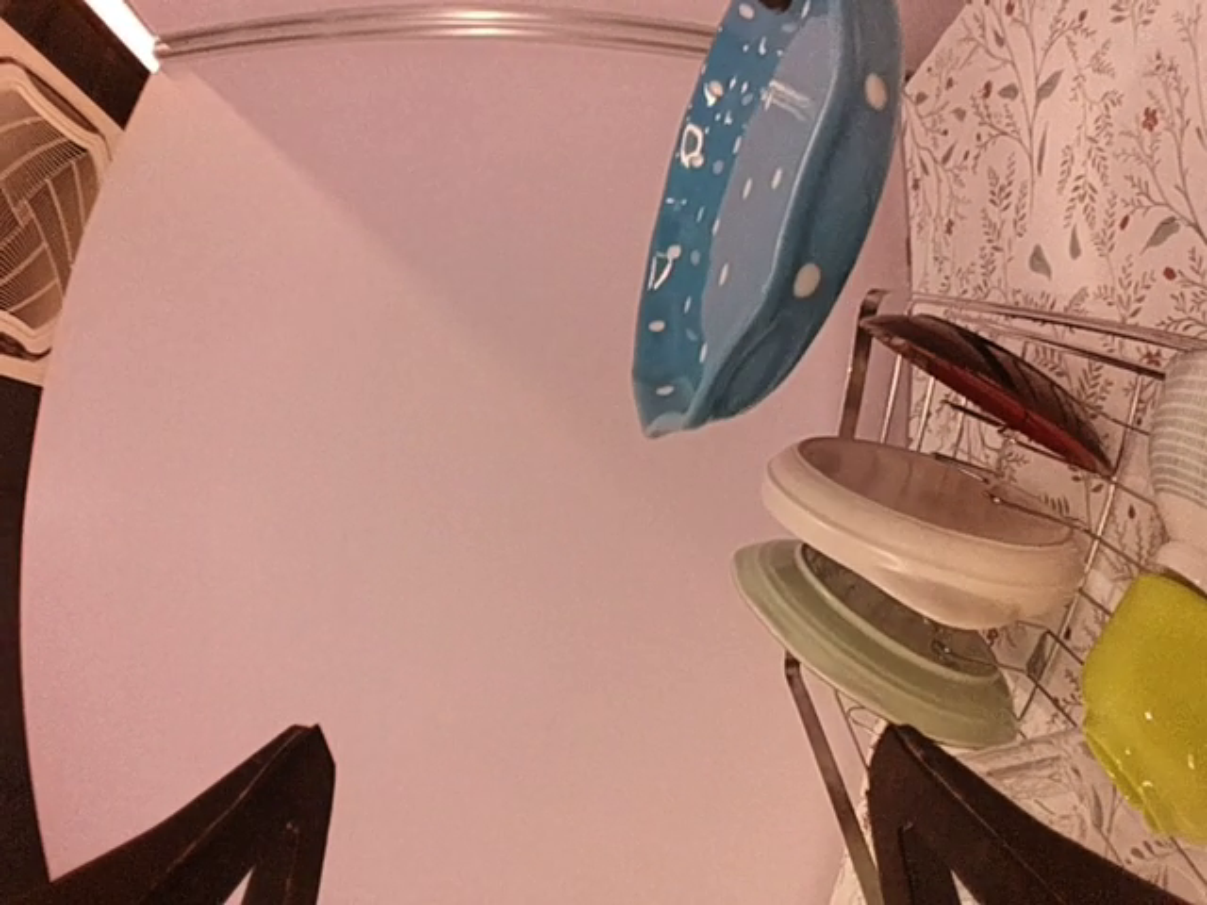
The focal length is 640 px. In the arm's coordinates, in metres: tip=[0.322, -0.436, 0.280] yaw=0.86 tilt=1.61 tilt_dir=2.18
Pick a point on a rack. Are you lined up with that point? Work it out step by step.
Rack: pixel (1113, 362)
Going straight down, the gripper lands: right of the picture
Gap right in the picture ~ 0.098 m (measured in the arm's xy plane; from this camera angle, the point appears left of the landing spot)
Gap up in the picture ~ 0.203 m
Picture right, in the arm's axes = (cos(yaw), sin(yaw)) = (cos(0.86), sin(0.86)) = (0.652, 0.758)
Picture up, in the arm's axes = (-sin(yaw), cos(yaw)) = (-0.758, 0.652)
Move = gap right * picture right + gap up * picture up = 0.098 * (0.652, 0.758) + 0.203 * (-0.758, 0.652) = (-0.090, 0.207) m
New position = tip + move = (0.322, -0.436) + (-0.090, 0.207) = (0.232, -0.229) m
Distance to move = sqrt((-0.090)**2 + 0.207**2) = 0.226 m
Lined up (within 0.02 m)? 0.226 >= 0.02, so no
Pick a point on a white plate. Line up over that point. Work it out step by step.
White plate: pixel (902, 517)
Going straight down, the gripper lands: right of the picture
Gap right in the picture ~ 0.009 m (measured in the arm's xy plane; from this camera angle, the point appears left of the landing spot)
Gap up in the picture ~ 0.154 m
Picture right, in the arm's axes = (cos(yaw), sin(yaw)) = (cos(0.86), sin(0.86)) = (0.652, 0.758)
Picture up, in the arm's axes = (-sin(yaw), cos(yaw)) = (-0.758, 0.652)
Move = gap right * picture right + gap up * picture up = 0.009 * (0.652, 0.758) + 0.154 * (-0.758, 0.652) = (-0.111, 0.107) m
New position = tip + move = (0.322, -0.436) + (-0.111, 0.107) = (0.211, -0.329) m
Distance to move = sqrt((-0.111)**2 + 0.107**2) = 0.154 m
Lined up before the move (within 0.02 m)? 0.154 >= 0.02, so no
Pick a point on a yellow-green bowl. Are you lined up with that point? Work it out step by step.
Yellow-green bowl: pixel (1124, 740)
Going straight down, the gripper lands: right of the picture
Gap right in the picture ~ -0.029 m
Gap up in the picture ~ 0.042 m
Picture right, in the arm's axes = (cos(yaw), sin(yaw)) = (cos(0.86), sin(0.86)) = (0.652, 0.758)
Picture up, in the arm's axes = (-sin(yaw), cos(yaw)) = (-0.758, 0.652)
Move = gap right * picture right + gap up * picture up = -0.029 * (0.652, 0.758) + 0.042 * (-0.758, 0.652) = (-0.051, 0.005) m
New position = tip + move = (0.322, -0.436) + (-0.051, 0.005) = (0.271, -0.431) m
Distance to move = sqrt((-0.051)**2 + 0.005**2) = 0.051 m
Lined up (within 0.02 m)? 0.051 >= 0.02, so no
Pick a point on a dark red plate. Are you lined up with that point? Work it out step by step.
Dark red plate: pixel (974, 366)
Going straight down, the gripper lands: right of the picture
Gap right in the picture ~ 0.076 m (measured in the arm's xy plane; from this camera angle, the point appears left of the landing spot)
Gap up in the picture ~ 0.159 m
Picture right, in the arm's axes = (cos(yaw), sin(yaw)) = (cos(0.86), sin(0.86)) = (0.652, 0.758)
Picture up, in the arm's axes = (-sin(yaw), cos(yaw)) = (-0.758, 0.652)
Move = gap right * picture right + gap up * picture up = 0.076 * (0.652, 0.758) + 0.159 * (-0.758, 0.652) = (-0.071, 0.161) m
New position = tip + move = (0.322, -0.436) + (-0.071, 0.161) = (0.251, -0.275) m
Distance to move = sqrt((-0.071)**2 + 0.161**2) = 0.176 m
Lined up (within 0.02 m)? 0.176 >= 0.02, so no
